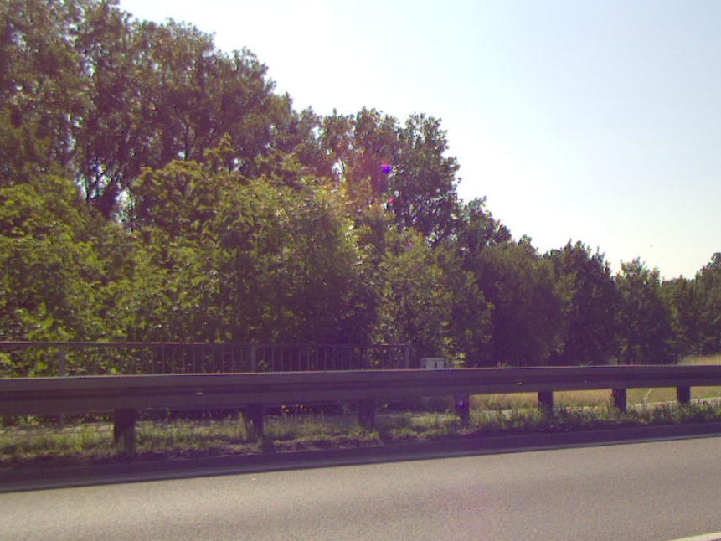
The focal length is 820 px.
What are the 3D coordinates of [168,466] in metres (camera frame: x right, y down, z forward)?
(-1.75, 1.73, 7.68)

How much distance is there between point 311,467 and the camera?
25.8 ft

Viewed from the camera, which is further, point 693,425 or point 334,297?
point 334,297

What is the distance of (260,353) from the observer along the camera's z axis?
12034mm

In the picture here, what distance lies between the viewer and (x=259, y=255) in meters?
12.2

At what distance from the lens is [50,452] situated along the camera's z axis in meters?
7.47

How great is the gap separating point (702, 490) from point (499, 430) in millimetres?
2762

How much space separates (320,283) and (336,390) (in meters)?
4.01

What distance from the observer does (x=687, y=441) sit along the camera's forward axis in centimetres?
990

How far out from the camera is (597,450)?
912 cm

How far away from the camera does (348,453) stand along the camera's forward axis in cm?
846

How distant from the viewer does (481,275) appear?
252 feet

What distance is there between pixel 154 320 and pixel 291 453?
4.66m

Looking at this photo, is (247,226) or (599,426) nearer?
(599,426)

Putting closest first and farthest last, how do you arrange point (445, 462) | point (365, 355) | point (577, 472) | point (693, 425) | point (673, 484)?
point (673, 484)
point (577, 472)
point (445, 462)
point (693, 425)
point (365, 355)

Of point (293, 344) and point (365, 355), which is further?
point (365, 355)

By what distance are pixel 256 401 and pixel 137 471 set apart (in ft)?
4.83

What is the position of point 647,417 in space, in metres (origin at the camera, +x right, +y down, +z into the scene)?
(3.86, 1.88, 10.66)

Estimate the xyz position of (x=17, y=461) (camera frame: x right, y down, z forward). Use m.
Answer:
(-2.91, 1.58, 7.24)

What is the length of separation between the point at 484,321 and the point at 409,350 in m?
53.8

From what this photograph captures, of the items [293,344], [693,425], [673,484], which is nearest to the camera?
[673,484]

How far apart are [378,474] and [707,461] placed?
3.71 m

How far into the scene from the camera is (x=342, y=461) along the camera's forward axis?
8.31 metres
